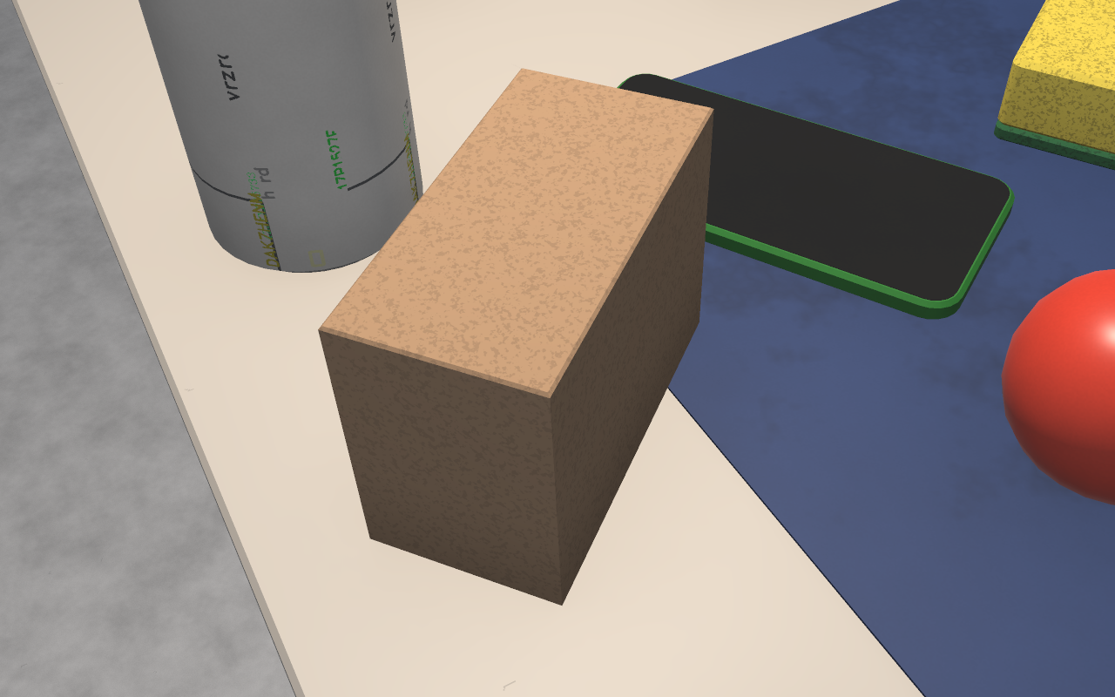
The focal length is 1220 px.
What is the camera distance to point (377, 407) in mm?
299

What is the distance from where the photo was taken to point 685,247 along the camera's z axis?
0.35 metres

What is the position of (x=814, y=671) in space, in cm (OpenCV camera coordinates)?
(6.6, 8.3, 31.5)

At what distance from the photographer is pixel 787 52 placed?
51.3 cm

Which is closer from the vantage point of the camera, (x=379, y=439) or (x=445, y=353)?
(x=445, y=353)

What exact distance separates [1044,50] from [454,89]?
0.748 ft

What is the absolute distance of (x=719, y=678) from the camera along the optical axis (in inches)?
12.38

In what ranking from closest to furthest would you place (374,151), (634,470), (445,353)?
(445,353) → (634,470) → (374,151)

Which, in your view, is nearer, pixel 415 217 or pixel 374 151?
pixel 415 217

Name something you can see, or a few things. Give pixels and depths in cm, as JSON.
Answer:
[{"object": "box", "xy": [524, 329], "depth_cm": 28.3}]

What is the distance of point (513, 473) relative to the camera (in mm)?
295

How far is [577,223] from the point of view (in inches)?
12.14

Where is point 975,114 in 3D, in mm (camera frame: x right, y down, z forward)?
(164, -92, 478)

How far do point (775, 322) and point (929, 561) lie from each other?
9.9cm

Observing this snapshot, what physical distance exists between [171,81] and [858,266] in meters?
0.23

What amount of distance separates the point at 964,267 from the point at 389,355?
216 millimetres

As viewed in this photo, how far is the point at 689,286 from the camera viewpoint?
373 mm

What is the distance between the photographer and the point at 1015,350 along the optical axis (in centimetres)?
33.7
